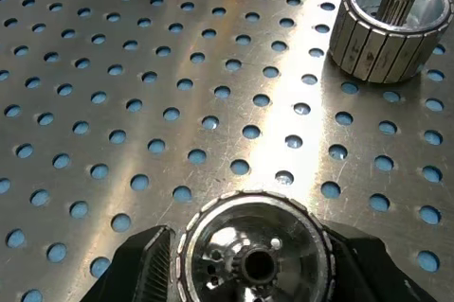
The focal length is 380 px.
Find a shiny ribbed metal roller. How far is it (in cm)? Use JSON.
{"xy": [254, 271], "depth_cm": 9.3}
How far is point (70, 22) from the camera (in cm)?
17.6
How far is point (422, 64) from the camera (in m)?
0.144
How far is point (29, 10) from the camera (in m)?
0.183
